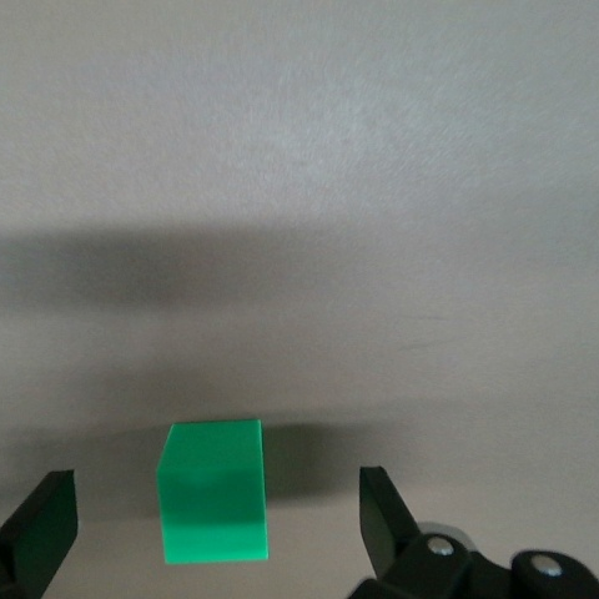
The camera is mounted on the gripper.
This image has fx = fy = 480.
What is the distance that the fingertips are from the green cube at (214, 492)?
1.6 centimetres
